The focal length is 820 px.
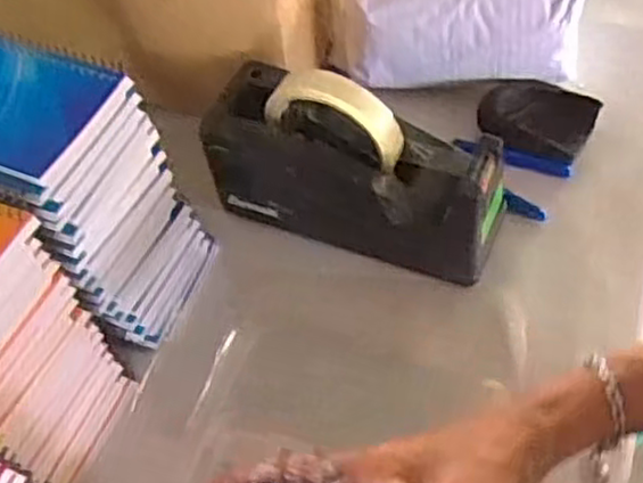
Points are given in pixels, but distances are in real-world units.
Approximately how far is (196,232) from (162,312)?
0.058m

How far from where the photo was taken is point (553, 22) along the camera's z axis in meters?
0.583

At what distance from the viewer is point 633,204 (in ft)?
1.933

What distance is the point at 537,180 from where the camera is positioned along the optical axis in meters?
0.604

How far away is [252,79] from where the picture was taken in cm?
57.1

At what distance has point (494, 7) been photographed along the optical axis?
590 millimetres

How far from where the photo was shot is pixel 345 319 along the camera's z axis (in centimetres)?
56.9

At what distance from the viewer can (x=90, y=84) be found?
18.29 inches

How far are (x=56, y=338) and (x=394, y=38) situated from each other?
32.4cm

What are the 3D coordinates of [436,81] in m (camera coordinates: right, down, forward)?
(0.091, -0.127, 0.648)

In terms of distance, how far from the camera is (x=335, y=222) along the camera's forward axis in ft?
1.875

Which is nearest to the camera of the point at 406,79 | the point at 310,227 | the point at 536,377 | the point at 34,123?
the point at 34,123

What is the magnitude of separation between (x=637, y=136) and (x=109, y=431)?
1.429ft

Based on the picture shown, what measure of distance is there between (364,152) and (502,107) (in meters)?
0.149

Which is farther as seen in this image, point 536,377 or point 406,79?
point 406,79

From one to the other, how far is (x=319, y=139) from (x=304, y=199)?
4.5 centimetres

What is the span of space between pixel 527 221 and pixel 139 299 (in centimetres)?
27.5

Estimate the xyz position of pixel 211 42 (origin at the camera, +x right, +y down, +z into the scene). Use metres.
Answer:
(-0.077, -0.140, 0.590)

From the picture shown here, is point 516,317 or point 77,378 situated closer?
point 77,378

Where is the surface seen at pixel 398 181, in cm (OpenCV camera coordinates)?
(5.1, -3.9, 54.1)

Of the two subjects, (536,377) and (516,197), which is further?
(516,197)

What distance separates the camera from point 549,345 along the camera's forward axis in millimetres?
547

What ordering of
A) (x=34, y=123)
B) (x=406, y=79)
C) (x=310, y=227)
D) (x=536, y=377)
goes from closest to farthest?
(x=34, y=123)
(x=536, y=377)
(x=310, y=227)
(x=406, y=79)
